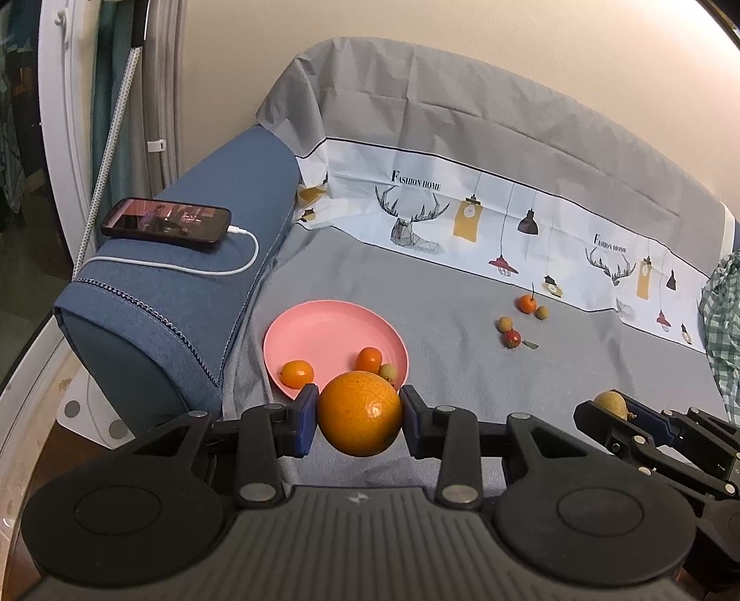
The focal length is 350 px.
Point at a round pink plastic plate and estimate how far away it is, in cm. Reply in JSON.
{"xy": [323, 324], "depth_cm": 52.0}
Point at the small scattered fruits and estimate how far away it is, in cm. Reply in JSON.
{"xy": [512, 337], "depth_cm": 57.4}
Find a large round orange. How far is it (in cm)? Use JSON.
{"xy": [359, 413], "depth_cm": 12.4}
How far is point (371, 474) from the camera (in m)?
0.378
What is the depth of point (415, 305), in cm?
61.4
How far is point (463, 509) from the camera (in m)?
0.056
